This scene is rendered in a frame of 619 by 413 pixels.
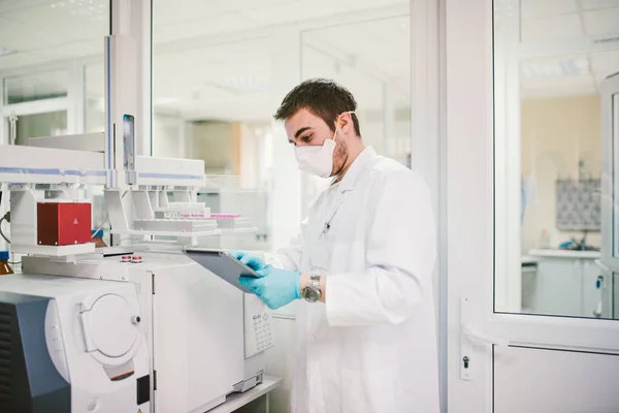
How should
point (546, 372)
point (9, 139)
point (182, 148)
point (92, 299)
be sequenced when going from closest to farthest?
point (92, 299)
point (546, 372)
point (9, 139)
point (182, 148)

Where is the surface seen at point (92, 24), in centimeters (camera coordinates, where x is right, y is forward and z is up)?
(-124, 272, 104)

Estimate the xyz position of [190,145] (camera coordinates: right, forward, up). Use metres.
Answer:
(-0.89, 3.56, 0.46)

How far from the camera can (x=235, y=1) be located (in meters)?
2.47

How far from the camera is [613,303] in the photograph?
1.50 metres

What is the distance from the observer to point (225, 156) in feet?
12.9

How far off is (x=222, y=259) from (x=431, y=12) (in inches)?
45.1

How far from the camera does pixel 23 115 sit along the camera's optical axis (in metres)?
2.35

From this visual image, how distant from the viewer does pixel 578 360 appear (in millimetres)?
1472

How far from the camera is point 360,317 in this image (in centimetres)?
116

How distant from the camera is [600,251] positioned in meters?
1.55

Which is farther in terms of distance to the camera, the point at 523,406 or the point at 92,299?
the point at 523,406

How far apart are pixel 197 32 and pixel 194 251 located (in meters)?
2.04

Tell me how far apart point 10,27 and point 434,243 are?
2.81m

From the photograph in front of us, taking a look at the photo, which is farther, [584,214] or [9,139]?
[9,139]

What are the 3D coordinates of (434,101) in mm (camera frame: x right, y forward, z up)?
(436, 1665, 365)

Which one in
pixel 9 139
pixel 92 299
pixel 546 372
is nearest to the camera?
pixel 92 299

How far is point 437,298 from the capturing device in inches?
65.0

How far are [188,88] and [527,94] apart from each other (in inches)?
138

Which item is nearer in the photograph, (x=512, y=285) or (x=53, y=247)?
(x=53, y=247)

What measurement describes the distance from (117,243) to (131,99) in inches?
27.5

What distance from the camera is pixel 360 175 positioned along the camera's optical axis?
1404 millimetres

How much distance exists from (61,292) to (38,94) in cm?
203
